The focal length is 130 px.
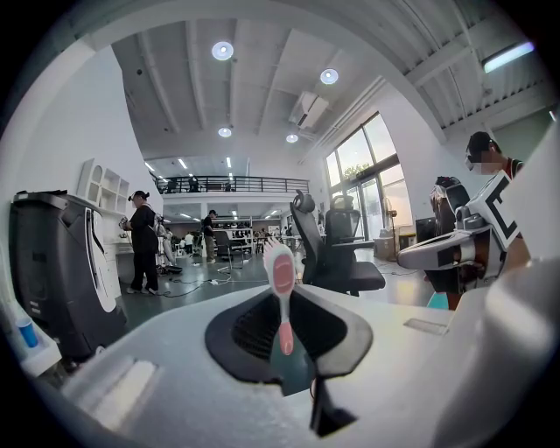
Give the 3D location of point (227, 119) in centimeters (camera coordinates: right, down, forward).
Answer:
(-233.3, -441.1, 465.0)

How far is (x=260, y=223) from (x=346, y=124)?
5824mm

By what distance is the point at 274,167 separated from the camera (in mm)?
6223

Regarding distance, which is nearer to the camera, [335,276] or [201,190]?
[335,276]

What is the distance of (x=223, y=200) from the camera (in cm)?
510.2

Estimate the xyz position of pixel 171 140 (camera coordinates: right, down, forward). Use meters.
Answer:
(-4.988, -3.646, 4.347)

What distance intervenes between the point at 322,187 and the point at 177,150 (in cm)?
686.2

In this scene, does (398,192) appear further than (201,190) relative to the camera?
No

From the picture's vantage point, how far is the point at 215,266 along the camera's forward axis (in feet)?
10.436

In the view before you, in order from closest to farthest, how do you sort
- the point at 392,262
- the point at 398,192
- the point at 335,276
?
1. the point at 335,276
2. the point at 392,262
3. the point at 398,192

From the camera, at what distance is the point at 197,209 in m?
5.406

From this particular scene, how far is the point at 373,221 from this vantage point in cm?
386.2

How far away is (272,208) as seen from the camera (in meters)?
6.566

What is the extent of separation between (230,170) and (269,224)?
3.924m

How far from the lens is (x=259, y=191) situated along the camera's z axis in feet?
18.829

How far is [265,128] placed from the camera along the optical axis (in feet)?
17.181

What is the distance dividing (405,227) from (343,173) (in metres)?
3.126

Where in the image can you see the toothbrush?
(281, 278)
